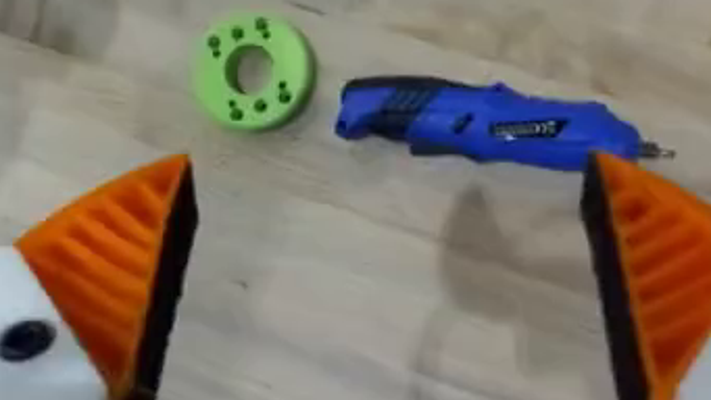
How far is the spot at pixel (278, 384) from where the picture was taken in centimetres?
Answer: 57.1 cm.
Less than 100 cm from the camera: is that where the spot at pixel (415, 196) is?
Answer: Yep.
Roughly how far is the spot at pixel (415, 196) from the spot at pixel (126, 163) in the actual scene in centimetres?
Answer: 22.8 cm.
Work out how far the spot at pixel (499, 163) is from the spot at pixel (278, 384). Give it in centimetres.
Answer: 22.7 cm.
